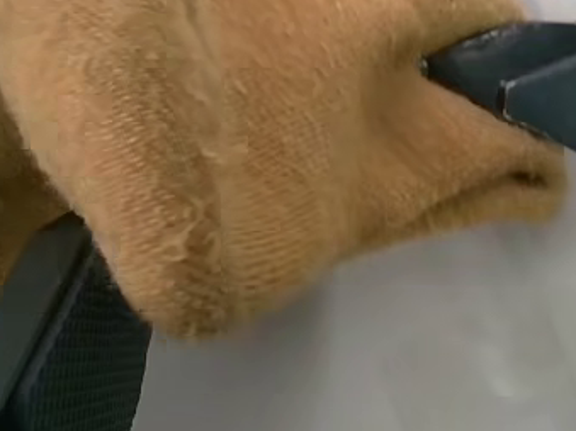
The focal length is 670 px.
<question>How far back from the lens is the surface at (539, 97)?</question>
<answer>121 millimeters</answer>
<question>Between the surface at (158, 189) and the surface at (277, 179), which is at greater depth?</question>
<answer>the surface at (277, 179)</answer>
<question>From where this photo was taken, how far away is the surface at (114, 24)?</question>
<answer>67 millimeters</answer>
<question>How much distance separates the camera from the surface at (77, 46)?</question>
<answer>67 millimeters</answer>
